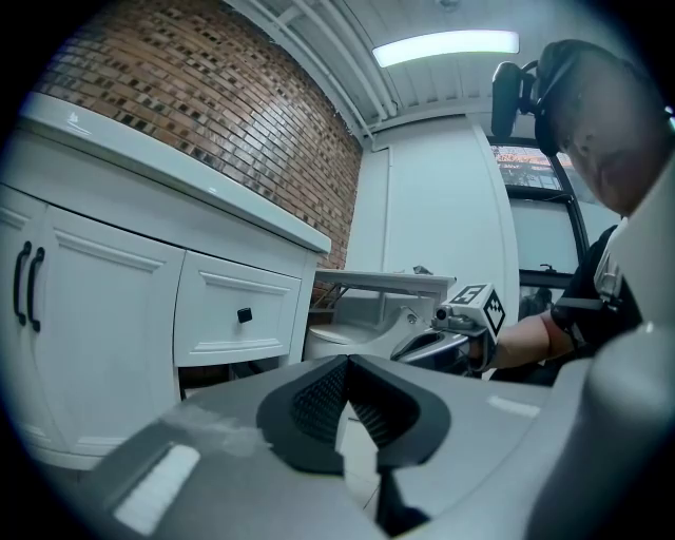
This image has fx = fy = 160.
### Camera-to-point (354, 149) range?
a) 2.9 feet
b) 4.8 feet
b)

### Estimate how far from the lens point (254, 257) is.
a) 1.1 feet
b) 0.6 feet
a)

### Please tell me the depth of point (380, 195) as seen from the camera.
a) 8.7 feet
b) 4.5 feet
b)

